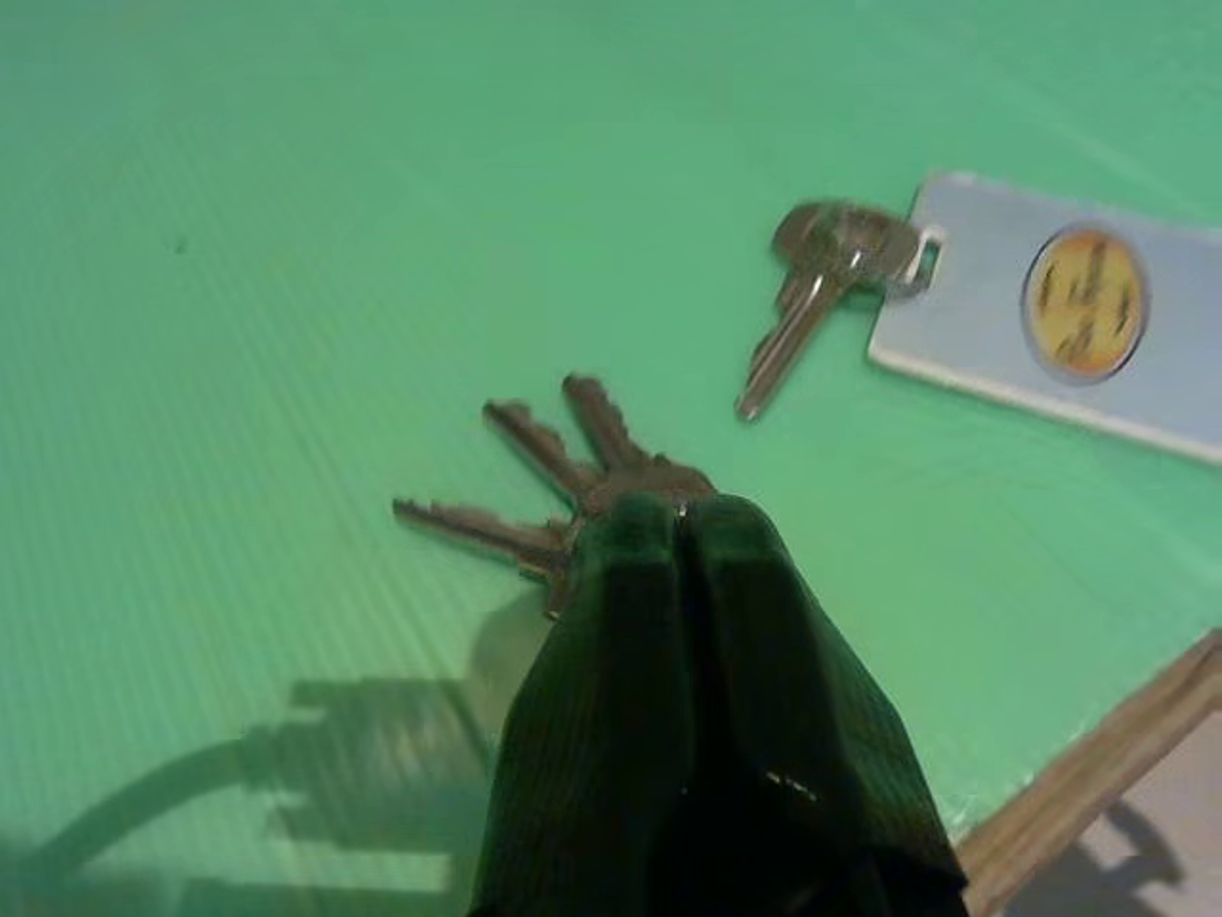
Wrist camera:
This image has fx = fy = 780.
the yellow oval label width across: 23 mm
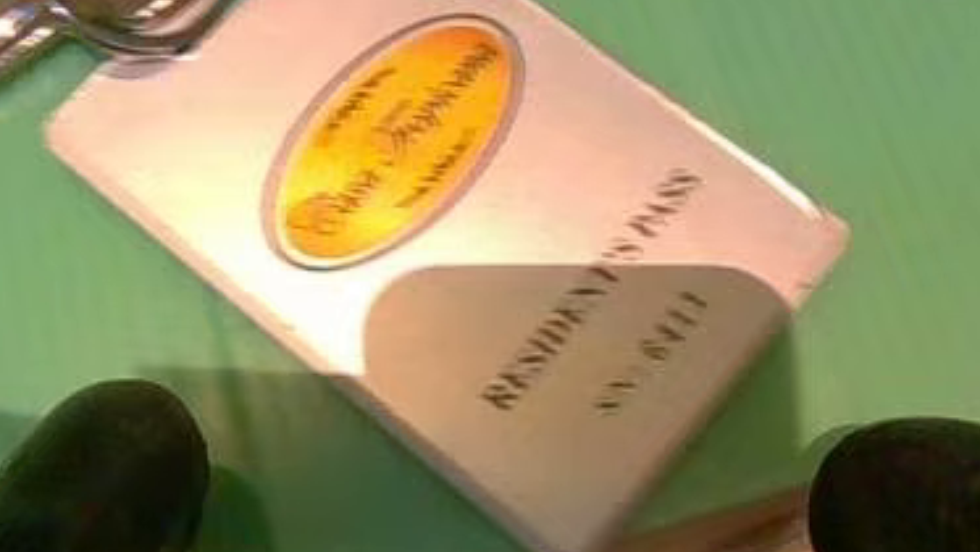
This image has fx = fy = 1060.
the white tag width across: 54 mm
